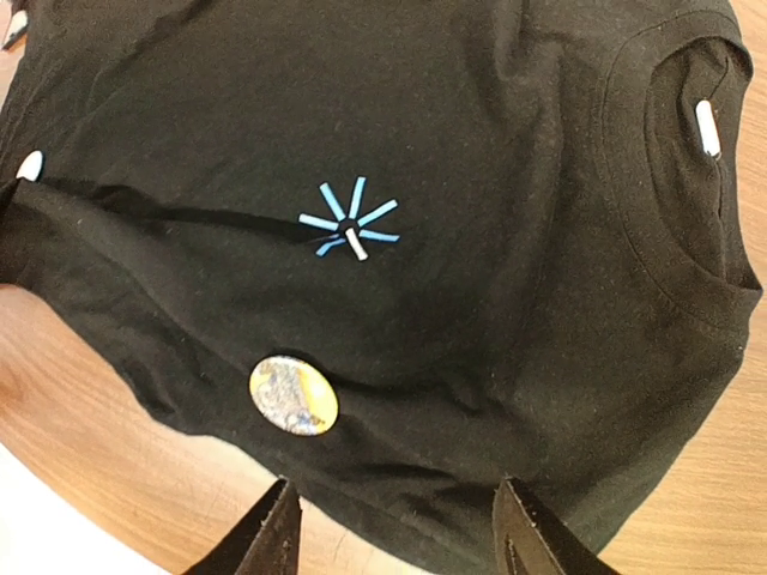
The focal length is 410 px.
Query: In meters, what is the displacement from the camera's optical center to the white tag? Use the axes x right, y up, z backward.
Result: (0.164, 0.081, -0.153)
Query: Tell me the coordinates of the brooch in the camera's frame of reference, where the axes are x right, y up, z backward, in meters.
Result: (-0.043, -0.049, -0.176)
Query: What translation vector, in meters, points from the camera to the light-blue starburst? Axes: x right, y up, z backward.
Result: (-0.020, 0.030, -0.196)
